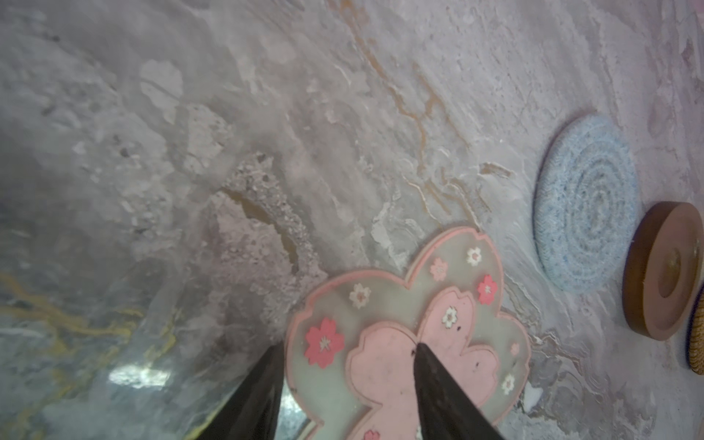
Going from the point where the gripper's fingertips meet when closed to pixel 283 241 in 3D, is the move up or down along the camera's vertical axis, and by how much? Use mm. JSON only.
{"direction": "up", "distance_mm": 42}

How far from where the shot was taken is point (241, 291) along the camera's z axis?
90mm

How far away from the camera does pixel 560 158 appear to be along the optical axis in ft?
0.47

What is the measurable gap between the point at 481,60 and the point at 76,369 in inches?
7.60

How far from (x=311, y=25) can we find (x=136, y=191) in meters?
0.08

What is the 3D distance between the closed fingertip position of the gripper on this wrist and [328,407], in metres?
0.03

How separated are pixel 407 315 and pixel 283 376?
2.34 inches

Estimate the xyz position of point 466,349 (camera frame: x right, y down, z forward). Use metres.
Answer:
(0.064, 0.068, 0.135)

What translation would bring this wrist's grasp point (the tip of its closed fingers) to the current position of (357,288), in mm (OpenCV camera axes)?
(4, -21, 13)

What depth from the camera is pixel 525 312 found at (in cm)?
15.4

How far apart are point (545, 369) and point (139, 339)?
0.23m

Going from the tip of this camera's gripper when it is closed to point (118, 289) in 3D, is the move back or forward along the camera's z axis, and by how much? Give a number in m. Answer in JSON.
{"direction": "back", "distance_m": 0.018}

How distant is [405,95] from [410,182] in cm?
3.5

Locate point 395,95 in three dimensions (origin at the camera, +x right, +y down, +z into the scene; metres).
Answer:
(0.020, -0.048, 0.106)

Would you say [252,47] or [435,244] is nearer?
[252,47]

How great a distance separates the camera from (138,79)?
0.242ft

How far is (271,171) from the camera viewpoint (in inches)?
3.54

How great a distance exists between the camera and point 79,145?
7.0 centimetres

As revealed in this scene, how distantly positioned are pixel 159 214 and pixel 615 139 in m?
0.26

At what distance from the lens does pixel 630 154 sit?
0.563ft

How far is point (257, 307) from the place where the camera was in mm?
92

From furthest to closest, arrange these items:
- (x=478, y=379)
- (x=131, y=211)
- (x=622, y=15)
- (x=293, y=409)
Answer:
(x=622, y=15)
(x=478, y=379)
(x=293, y=409)
(x=131, y=211)

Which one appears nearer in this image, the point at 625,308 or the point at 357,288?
the point at 357,288

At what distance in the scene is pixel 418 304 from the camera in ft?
0.39

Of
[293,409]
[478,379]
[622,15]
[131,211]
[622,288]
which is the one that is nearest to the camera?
[131,211]

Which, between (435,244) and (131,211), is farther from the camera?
(435,244)

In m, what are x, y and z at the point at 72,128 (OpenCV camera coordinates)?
(-0.078, -0.023, 0.069)
